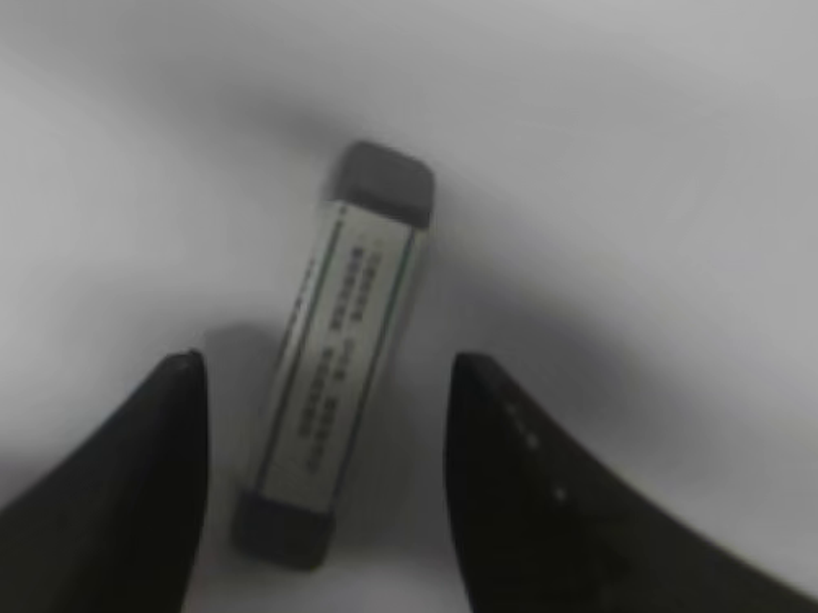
Find an eraser and give the pixel. Answer "can't see it" if you can't see it.
Answer:
(340, 353)
